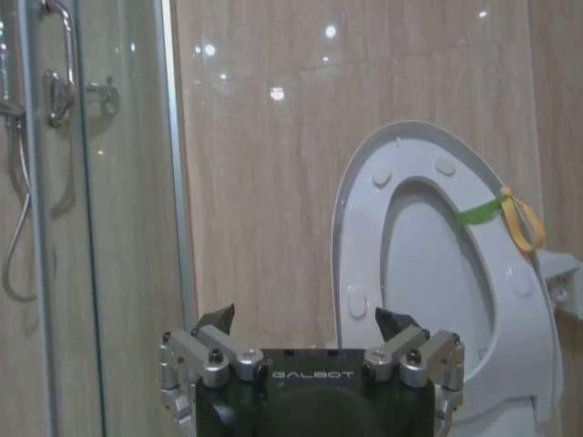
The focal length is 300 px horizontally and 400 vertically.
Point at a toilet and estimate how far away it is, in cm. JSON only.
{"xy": [405, 257], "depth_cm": 59.8}
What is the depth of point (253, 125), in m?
0.868
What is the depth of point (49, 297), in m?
0.440
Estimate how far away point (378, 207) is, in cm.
57.8
